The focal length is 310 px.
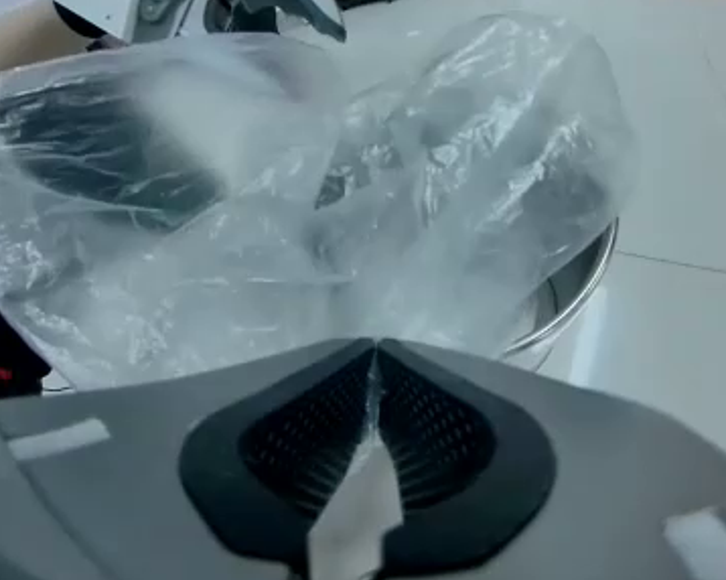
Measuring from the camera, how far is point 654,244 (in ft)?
1.192

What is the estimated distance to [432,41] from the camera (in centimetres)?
77.0

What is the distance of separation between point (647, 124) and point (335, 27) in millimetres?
656

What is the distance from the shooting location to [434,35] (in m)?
0.783

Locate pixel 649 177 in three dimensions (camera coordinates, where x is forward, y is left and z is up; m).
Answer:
(0.386, -0.505, 0.157)

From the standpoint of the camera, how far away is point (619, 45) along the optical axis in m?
0.473

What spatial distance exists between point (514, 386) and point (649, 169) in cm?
60.1

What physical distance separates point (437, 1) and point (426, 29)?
0.300m

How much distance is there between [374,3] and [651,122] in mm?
1457

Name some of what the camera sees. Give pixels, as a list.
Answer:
- bag [335,189]

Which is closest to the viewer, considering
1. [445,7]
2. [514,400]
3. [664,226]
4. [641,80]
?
[514,400]

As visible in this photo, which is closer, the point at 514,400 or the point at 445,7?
the point at 514,400

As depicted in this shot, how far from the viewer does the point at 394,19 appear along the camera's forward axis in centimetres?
94.4

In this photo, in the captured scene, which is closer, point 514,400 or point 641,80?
point 514,400

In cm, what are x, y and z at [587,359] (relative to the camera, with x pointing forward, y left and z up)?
(37.1, -29.5, -11.2)

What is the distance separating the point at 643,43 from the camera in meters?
0.440

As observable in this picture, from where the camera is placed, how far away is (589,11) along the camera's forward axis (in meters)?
0.545

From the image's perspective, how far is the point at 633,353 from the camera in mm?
344
